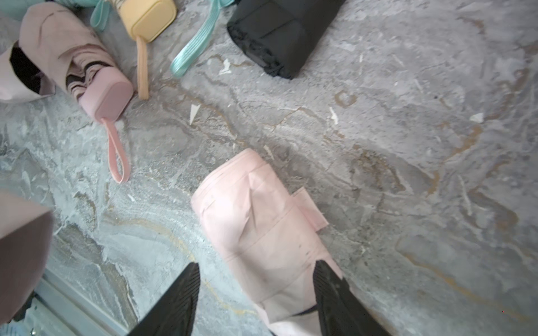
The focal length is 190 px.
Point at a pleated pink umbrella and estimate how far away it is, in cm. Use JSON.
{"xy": [262, 221], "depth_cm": 11.5}
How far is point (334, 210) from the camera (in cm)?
13.9
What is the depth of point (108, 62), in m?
0.200
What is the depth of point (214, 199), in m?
0.122
